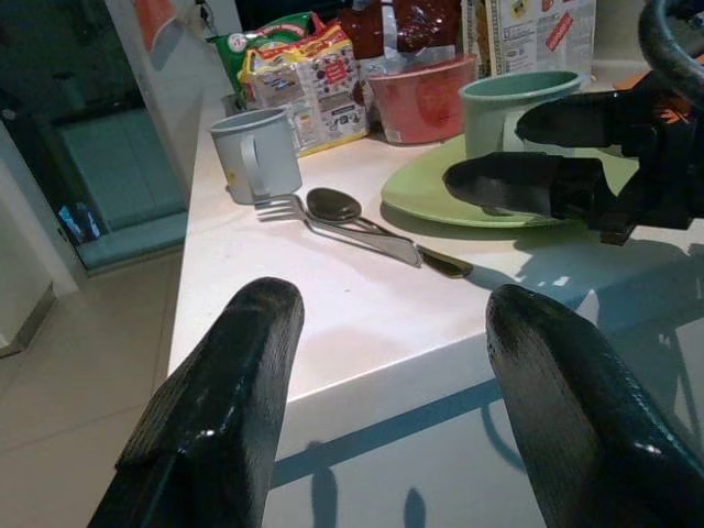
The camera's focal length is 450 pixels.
Pixel column 405, row 491 has a depth from the camera of 27.8 cm.
The glossy white tabletop at column 329, row 319 has a depth from the camera of 26.0 cm.
Pixel column 213, row 196 has a depth from the camera of 50.7 cm.
